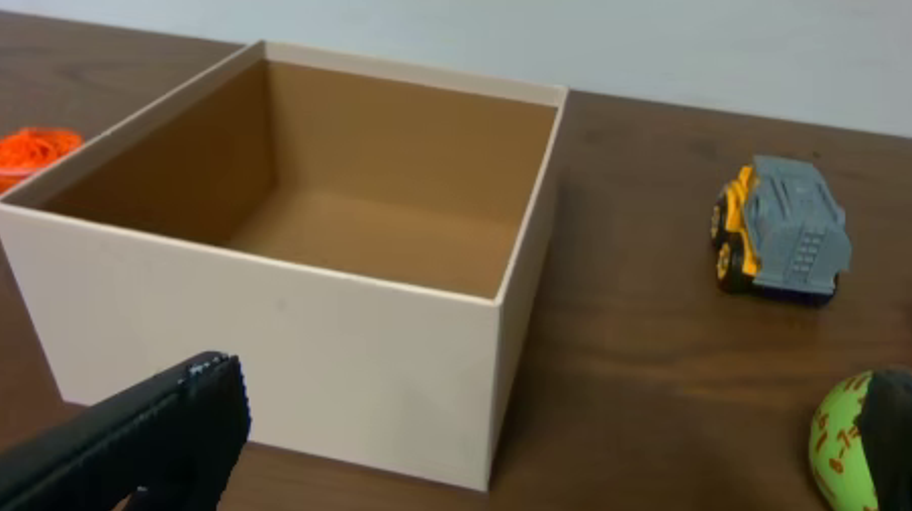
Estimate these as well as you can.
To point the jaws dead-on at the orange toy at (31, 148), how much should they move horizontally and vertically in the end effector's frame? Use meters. 0.315 meters left and 0.079 meters down.
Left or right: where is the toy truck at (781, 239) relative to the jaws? Right.
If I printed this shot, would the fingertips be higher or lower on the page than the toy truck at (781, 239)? Lower.
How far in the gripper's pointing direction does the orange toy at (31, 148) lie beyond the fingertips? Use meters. 0.290 meters.
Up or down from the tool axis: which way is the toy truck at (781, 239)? Down.
